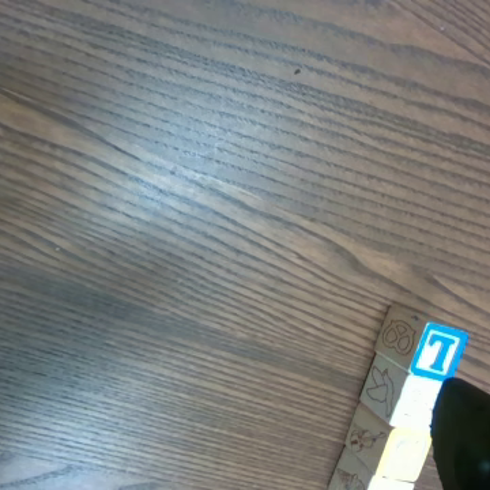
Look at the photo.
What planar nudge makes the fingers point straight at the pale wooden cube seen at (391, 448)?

The offset is 108 millimetres right and 132 millimetres down.

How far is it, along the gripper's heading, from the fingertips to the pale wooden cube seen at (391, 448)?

96 millimetres.

